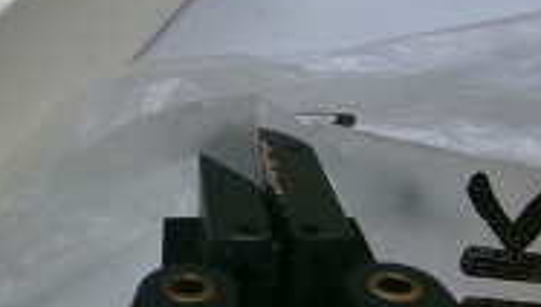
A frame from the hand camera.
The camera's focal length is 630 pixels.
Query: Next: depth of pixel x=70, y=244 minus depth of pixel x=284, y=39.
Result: Roughly -6.1 centimeters
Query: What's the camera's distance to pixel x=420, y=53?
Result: Roughly 28.7 centimeters
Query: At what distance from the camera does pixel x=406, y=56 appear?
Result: Roughly 28.5 centimeters
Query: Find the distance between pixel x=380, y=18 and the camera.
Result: Roughly 32.5 centimeters
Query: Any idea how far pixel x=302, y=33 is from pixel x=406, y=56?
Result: Roughly 6.1 centimeters
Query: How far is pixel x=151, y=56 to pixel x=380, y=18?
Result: Roughly 11.8 centimeters
